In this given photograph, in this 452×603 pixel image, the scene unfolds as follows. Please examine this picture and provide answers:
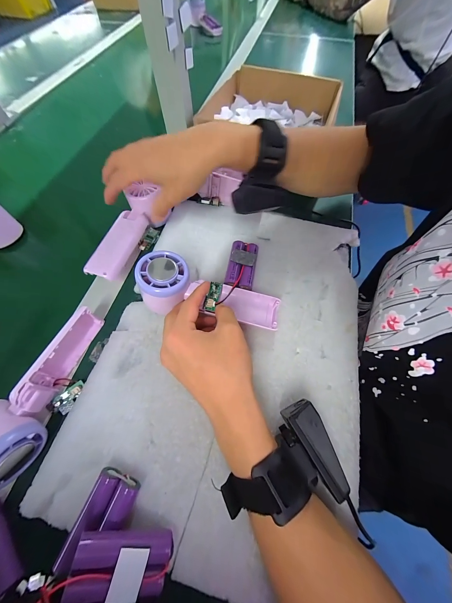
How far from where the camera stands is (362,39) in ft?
3.347

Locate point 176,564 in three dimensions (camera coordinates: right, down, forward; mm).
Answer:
(-40, 212, 180)

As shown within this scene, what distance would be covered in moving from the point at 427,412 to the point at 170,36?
0.507 metres

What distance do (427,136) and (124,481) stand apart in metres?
0.398

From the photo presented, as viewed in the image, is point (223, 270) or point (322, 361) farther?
point (223, 270)

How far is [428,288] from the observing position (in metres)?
0.187

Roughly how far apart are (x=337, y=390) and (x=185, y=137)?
1.013ft

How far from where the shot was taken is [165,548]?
17.1 centimetres

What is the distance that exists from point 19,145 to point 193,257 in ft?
1.741

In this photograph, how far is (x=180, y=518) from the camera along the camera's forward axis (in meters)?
0.189

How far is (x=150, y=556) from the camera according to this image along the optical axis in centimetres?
16.7

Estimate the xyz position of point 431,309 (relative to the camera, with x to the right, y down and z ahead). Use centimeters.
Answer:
(17.5, 0.7, 18.9)

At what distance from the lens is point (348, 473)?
0.206 metres

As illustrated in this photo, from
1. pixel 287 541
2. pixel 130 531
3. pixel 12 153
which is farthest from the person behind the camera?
pixel 12 153

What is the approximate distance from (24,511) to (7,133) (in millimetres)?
693

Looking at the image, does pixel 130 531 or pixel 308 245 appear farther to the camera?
pixel 308 245

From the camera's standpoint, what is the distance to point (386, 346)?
0.708 ft

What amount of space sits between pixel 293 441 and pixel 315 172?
296mm

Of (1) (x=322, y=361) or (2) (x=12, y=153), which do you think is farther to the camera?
(2) (x=12, y=153)

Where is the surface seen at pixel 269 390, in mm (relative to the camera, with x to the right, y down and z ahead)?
(45, 94, 235)

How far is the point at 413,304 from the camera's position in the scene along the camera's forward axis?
194 mm

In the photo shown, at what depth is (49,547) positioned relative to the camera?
182 millimetres

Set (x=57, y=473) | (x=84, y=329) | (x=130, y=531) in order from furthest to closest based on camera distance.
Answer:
1. (x=84, y=329)
2. (x=57, y=473)
3. (x=130, y=531)
